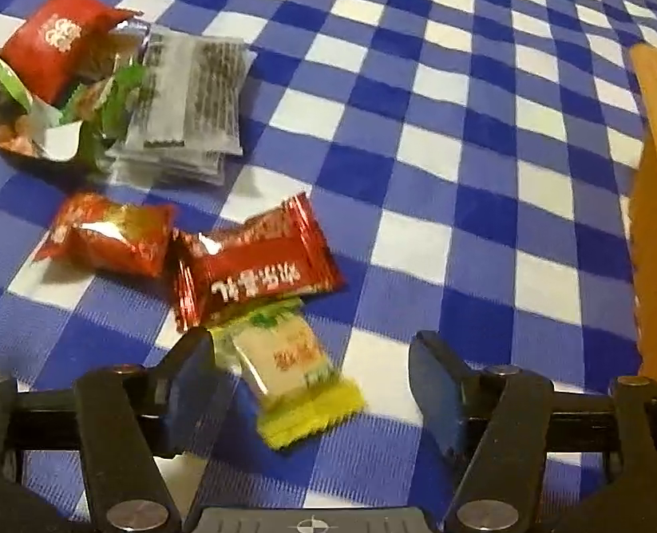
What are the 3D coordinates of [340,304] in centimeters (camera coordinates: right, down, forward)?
(0.4, 1.3, 19.7)

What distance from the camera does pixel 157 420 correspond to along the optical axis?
9.3cm

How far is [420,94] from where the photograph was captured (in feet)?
0.93

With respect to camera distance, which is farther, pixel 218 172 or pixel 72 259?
pixel 218 172

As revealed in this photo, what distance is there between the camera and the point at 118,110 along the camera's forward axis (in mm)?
204

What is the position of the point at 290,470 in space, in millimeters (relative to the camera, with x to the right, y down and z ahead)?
(-10, 57, 159)

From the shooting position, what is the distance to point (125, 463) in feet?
0.23

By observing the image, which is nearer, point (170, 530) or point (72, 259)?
point (170, 530)

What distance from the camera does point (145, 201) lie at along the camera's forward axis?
20.9cm

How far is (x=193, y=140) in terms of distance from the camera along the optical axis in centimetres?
20.5

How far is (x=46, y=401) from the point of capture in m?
0.09

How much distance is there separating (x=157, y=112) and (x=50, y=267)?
69 millimetres

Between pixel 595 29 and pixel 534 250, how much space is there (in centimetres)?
24.5

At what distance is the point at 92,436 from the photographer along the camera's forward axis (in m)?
0.07

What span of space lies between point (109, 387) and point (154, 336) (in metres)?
0.09

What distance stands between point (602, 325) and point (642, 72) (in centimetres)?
10.3

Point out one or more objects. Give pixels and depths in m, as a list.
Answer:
- dark red packet (258, 271): 0.185 m
- yellow-green candy (294, 371): 0.168 m
- grey packet (190, 104): 0.213 m
- blue checked tablecloth (473, 96): 0.291 m
- red pouch (58, 44): 0.226 m
- red candy (114, 239): 0.173 m
